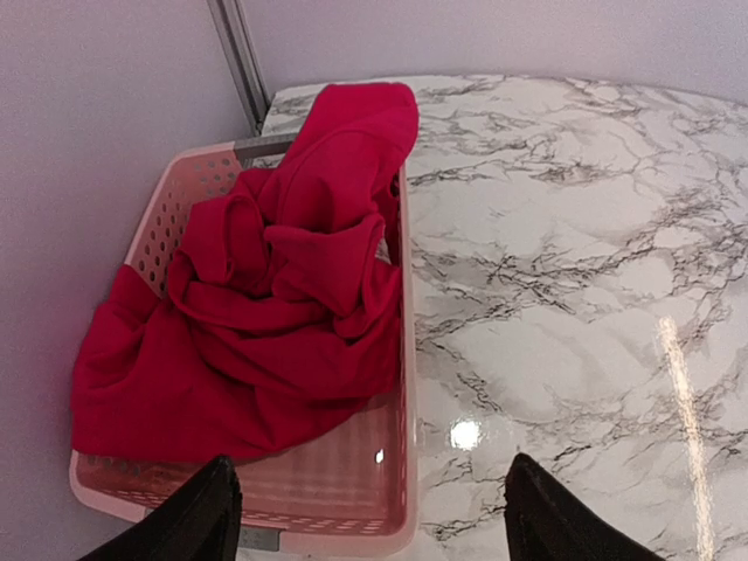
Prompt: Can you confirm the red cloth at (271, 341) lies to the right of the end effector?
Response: No

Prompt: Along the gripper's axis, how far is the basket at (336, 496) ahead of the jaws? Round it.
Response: 0.09 meters

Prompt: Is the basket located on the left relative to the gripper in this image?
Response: Yes

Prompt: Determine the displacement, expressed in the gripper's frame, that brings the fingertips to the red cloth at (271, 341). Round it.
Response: 0.06 meters left, 0.05 meters down, 0.14 meters forward

